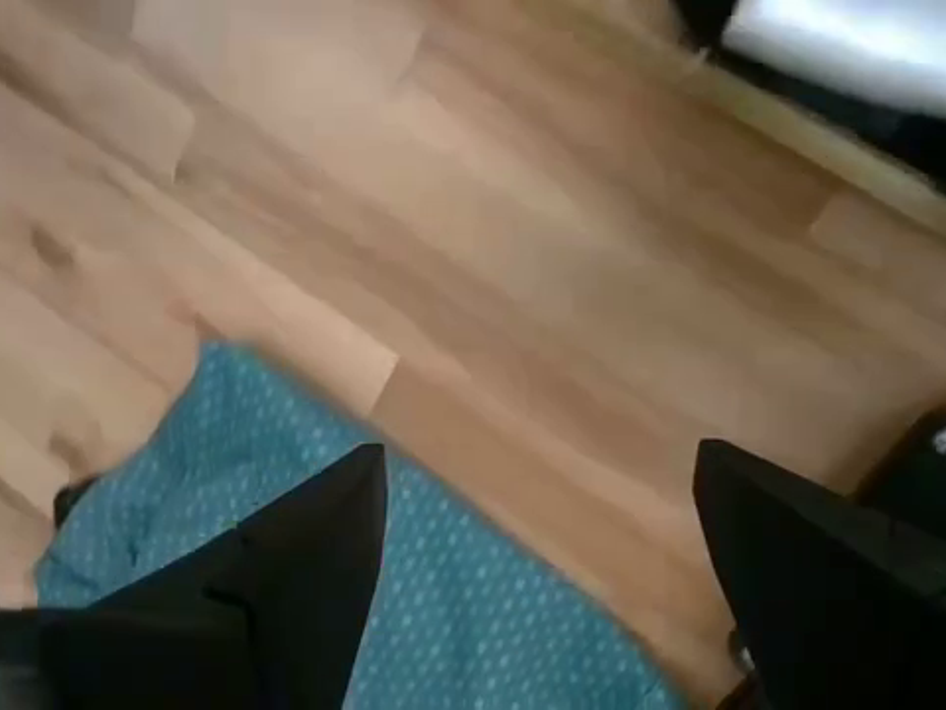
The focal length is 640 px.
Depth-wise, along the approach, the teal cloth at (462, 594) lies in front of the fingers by 12.7 cm.
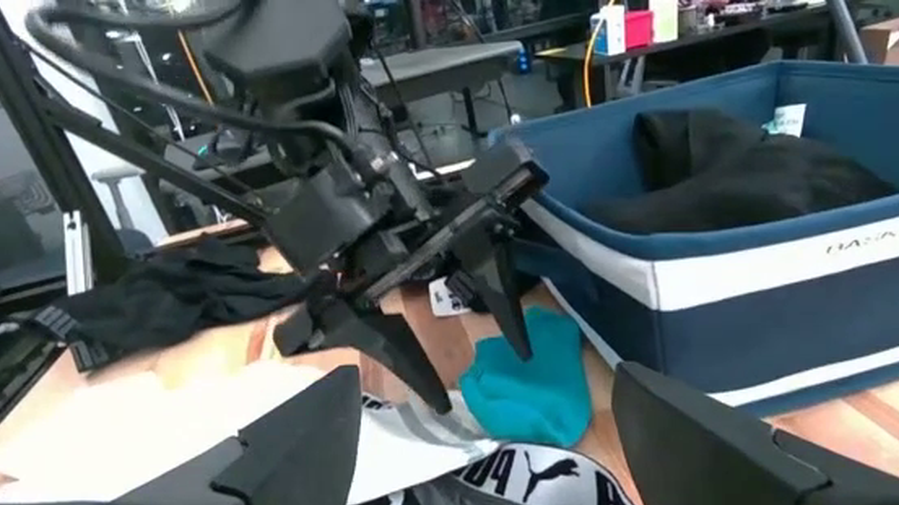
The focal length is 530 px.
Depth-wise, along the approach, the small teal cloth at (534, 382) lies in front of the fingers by 19.8 cm.
